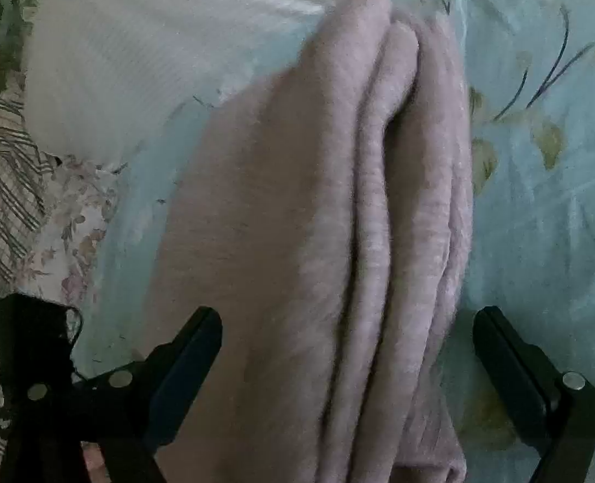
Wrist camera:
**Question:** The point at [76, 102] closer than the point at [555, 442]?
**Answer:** no

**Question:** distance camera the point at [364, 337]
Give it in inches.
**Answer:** 3.6 in

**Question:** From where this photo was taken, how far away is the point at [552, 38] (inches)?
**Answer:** 4.2 in

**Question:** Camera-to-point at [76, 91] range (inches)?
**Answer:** 17.7 in

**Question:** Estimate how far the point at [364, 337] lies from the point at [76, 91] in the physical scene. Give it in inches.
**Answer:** 24.2 in

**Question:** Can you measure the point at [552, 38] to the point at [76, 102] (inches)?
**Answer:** 26.1 in

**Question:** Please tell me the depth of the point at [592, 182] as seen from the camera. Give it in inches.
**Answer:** 3.4 in

